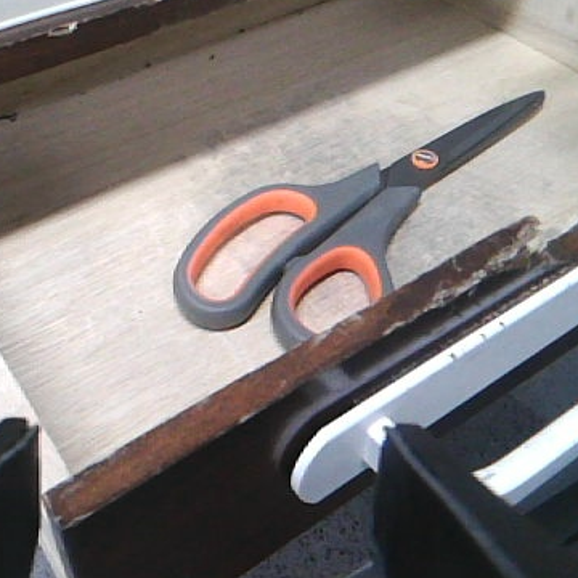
jaw tips to the scissors forward along the gripper's axis - 8.0 inches
jaw tips to the drawer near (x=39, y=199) forward along the gripper's axis - 8.2 inches
the scissors offset left or right of the jaws - 2.3 inches right
the drawer side-to-side offset relative to the gripper - 2.6 inches left
